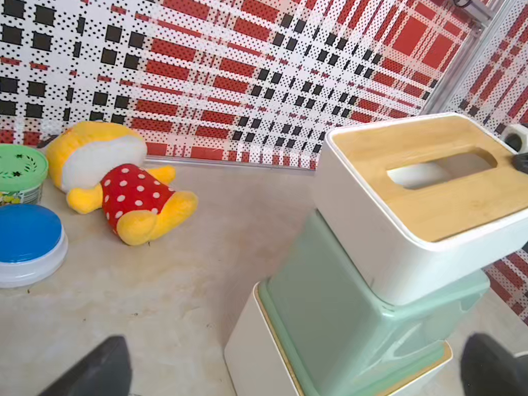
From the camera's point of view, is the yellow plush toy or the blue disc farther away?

The yellow plush toy.

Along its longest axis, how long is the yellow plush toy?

17.3 centimetres.

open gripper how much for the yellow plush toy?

10.3 centimetres.

